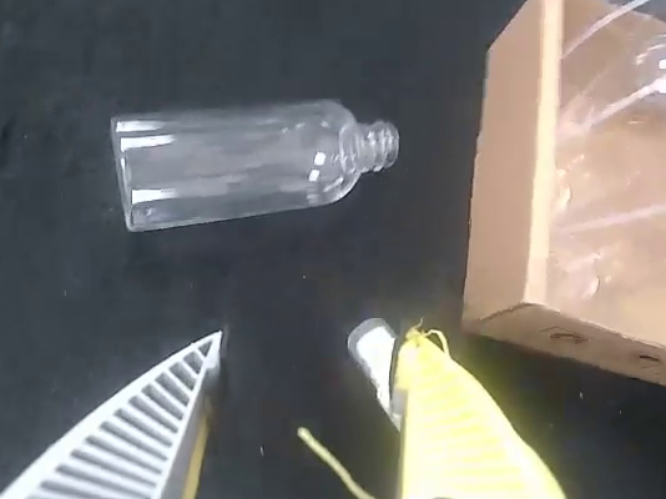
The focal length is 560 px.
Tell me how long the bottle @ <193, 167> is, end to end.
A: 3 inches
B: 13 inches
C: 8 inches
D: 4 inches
D: 4 inches

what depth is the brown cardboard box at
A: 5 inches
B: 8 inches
B: 8 inches

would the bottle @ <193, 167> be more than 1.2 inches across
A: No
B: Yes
B: Yes

